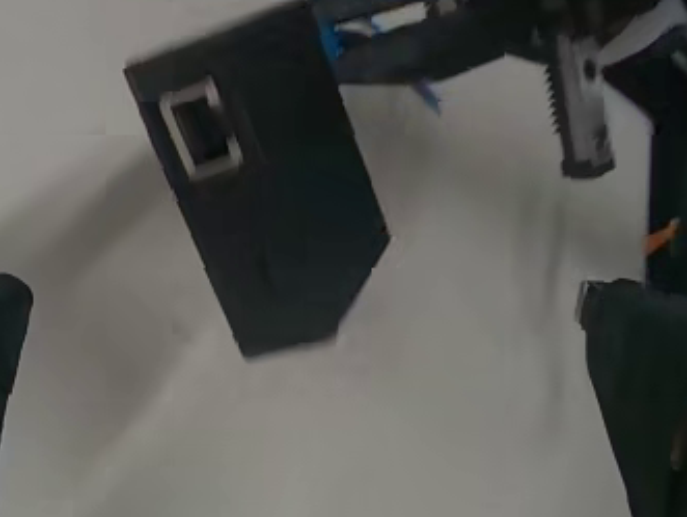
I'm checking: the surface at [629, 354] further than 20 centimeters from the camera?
nope
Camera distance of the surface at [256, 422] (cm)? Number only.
22.3
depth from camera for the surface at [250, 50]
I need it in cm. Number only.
14.1
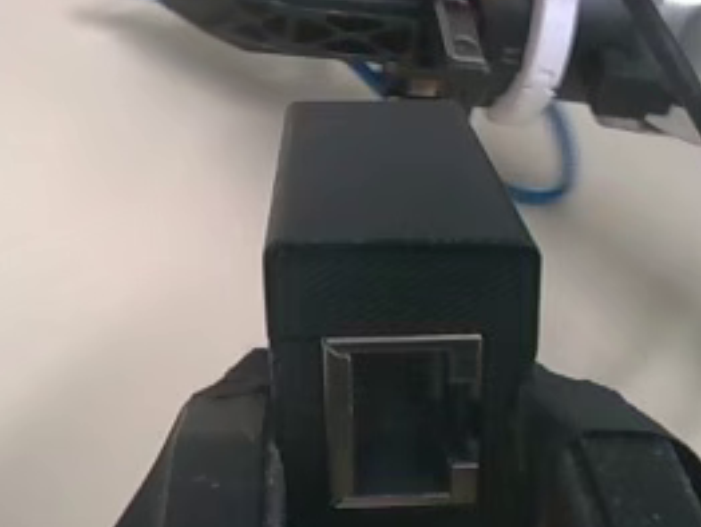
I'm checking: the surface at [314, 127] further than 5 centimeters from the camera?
yep
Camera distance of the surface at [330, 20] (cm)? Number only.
31.1
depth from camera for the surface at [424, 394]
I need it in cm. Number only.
8.0
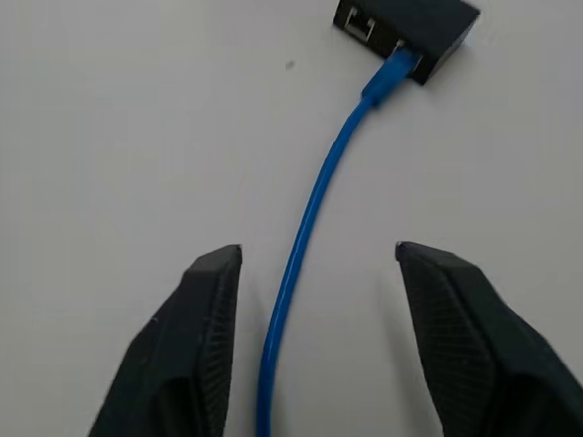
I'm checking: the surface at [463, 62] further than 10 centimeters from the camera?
yep
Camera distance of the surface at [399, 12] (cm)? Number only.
18.4
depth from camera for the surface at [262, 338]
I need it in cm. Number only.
12.6
